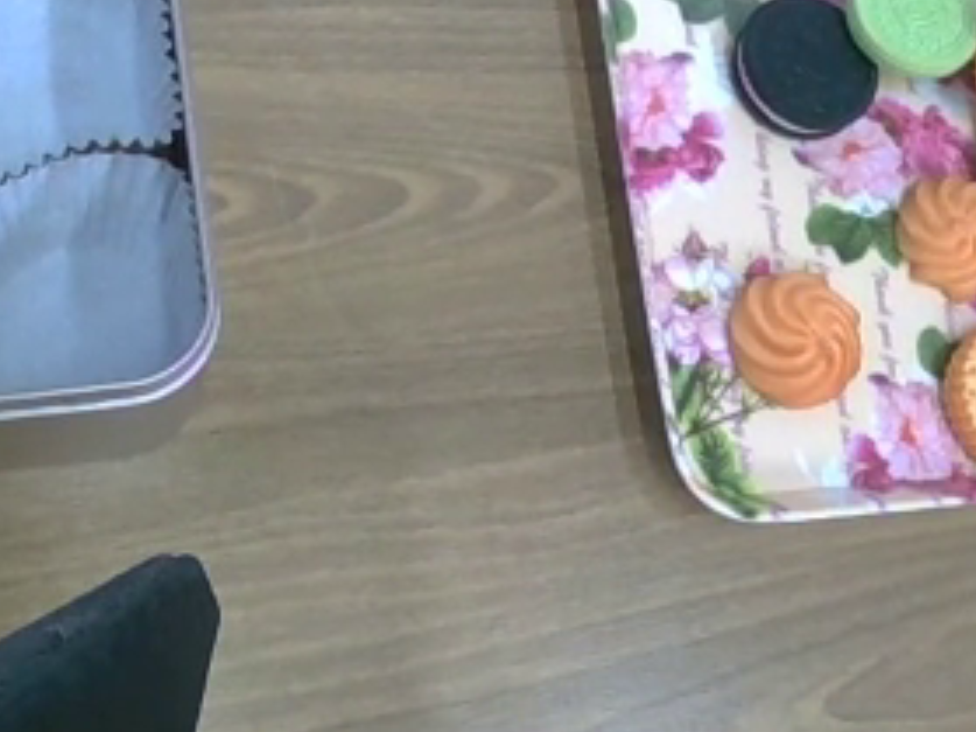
is a 20 mm opening between the fingers too small for the orange swirl cookie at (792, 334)?
1) No
2) Yes
2
which way should the orange swirl cookie move sideways to be horizontally centered in the image? choose one please.
1) left
2) right
1
